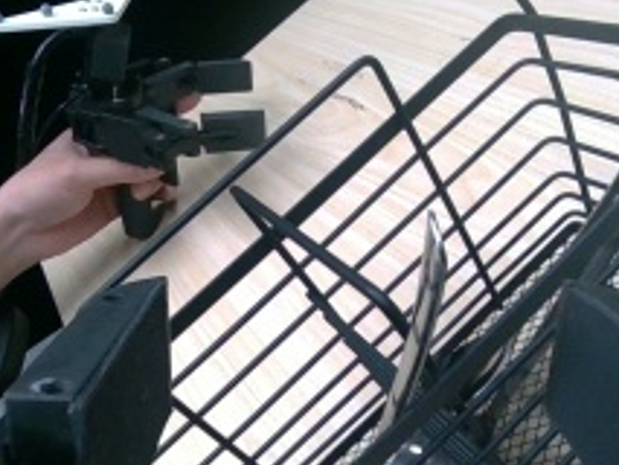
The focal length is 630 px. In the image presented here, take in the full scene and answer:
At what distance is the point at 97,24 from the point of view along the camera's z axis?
38.1 centimetres

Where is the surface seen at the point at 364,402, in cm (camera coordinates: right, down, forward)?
(2.5, 7.8, 28.3)

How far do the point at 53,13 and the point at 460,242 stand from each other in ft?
0.877

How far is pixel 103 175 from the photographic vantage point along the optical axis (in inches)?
15.97

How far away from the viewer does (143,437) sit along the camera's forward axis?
0.283 feet

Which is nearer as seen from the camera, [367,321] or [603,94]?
[367,321]

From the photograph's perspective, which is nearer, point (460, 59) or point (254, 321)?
point (460, 59)

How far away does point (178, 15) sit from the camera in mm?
1165

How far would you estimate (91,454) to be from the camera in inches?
2.69

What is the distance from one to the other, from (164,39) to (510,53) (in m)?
0.890

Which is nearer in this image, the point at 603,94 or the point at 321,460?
the point at 321,460

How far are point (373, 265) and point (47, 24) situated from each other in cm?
22.9

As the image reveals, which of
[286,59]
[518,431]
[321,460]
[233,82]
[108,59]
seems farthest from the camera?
[286,59]

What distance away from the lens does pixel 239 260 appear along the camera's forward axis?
186 millimetres

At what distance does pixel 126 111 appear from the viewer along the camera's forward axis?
0.396 metres

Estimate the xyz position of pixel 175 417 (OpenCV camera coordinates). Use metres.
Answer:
(-0.074, 0.102, 0.339)

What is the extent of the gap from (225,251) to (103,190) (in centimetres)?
10.6

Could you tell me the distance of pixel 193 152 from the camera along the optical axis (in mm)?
385

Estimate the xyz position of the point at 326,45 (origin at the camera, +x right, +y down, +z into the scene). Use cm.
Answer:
(1.4, -15.6, 54.0)

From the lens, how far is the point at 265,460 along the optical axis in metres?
0.290

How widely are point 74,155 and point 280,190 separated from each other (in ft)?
0.447

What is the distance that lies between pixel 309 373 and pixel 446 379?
0.197 m

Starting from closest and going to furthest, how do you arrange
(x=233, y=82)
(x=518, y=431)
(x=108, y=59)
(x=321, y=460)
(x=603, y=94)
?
1. (x=518, y=431)
2. (x=321, y=460)
3. (x=603, y=94)
4. (x=108, y=59)
5. (x=233, y=82)
